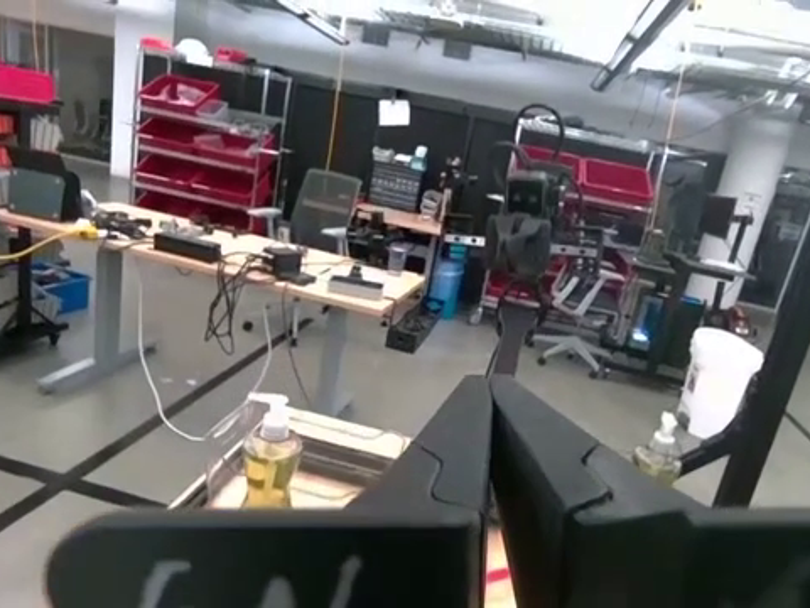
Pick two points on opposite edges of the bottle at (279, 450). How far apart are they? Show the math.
Physical span ≈ 5.9 cm
Edge pixels: (243, 450), (301, 450)
Apparent span = 301 - 243 = 58 px
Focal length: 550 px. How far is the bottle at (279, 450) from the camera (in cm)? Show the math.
Distance from the camera = focal length · physical span / apparent span = 550 · 5.9 / 58 = 55.9 cm
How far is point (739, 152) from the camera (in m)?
4.635
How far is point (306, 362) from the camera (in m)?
3.323
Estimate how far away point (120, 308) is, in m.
2.791
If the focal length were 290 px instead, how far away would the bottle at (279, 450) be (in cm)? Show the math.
Distance from the camera = focal length · physical span / apparent span = 290 · 5.9 / 58 = 29.5 cm
